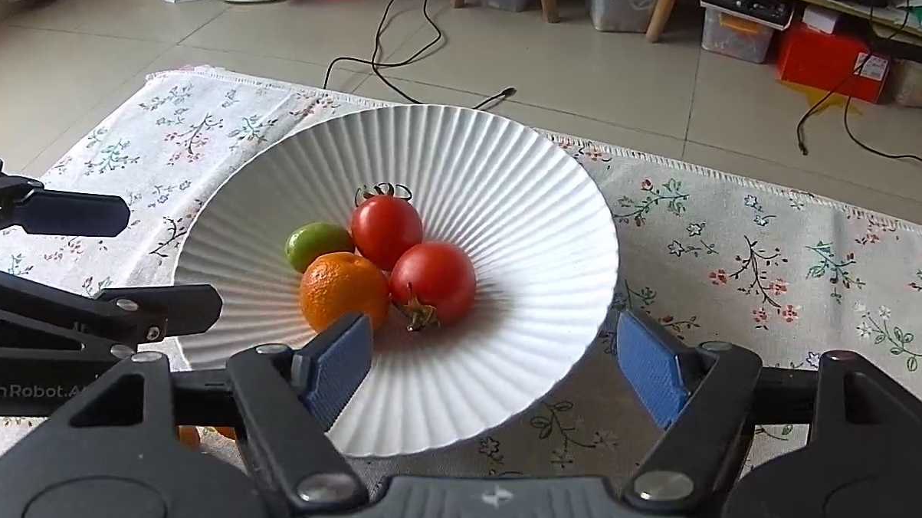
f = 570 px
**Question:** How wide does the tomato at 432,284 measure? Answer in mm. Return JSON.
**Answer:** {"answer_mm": 38}

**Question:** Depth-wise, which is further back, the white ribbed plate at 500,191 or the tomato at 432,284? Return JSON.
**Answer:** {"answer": "white ribbed plate"}

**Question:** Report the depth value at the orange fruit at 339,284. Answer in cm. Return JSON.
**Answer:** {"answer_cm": 23.5}

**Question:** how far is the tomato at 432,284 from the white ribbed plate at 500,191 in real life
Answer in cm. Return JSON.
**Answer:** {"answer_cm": 7.8}

